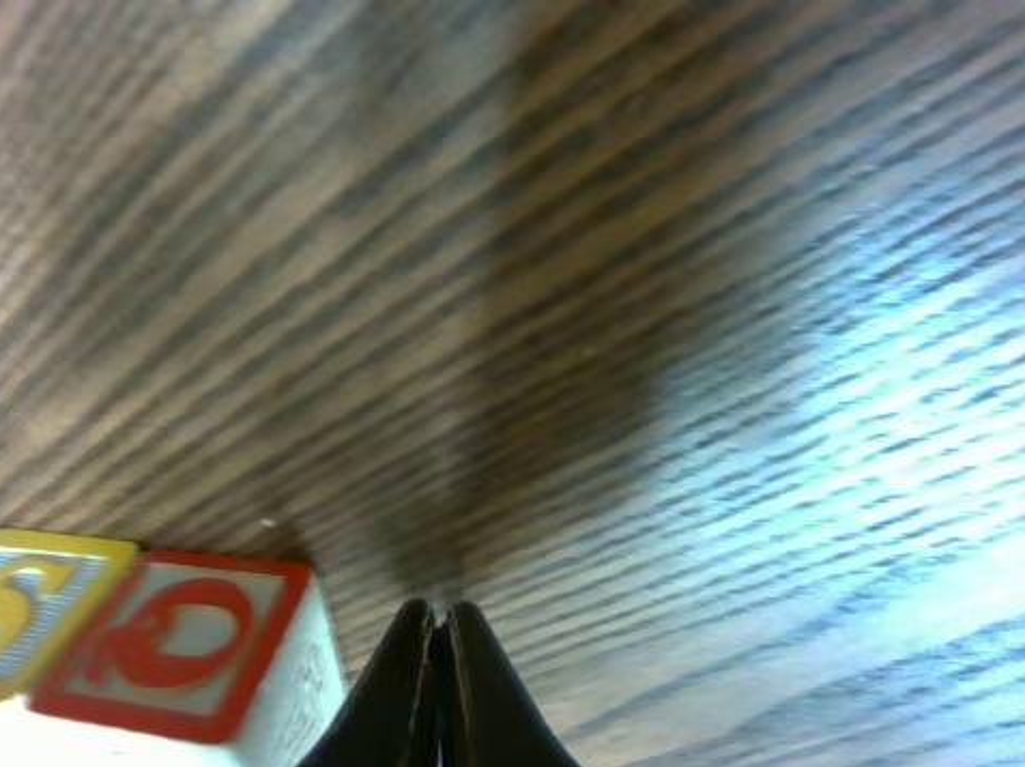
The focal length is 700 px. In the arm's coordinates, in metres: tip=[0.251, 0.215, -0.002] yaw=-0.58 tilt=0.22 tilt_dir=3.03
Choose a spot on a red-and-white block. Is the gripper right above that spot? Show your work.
Red-and-white block: at (196, 667)
Spot straight below the gripper: (446, 593)
Error right in the picture ≈ -0.029 m
Error up in the picture ≈ 0.000 m
Picture right, in the arm's axes = (cos(yaw), sin(yaw)) = (cos(-0.58), sin(-0.58)) = (0.836, -0.548)
Picture up, in the arm's axes = (-sin(yaw), cos(yaw)) = (0.548, 0.836)
Move = error right · picture right + error up · picture up = -0.029 · (0.836, -0.548) + 0.000 · (0.548, 0.836) = (-0.024, 0.016) m
Target = tip + move = (0.251, 0.215) + (-0.024, 0.016) = (0.227, 0.231) m
Length of the move = √((-0.024)² + 0.016²) = 0.029 m
Lined up (within 0.02 m)? 0.029 ≥ 0.02, so no
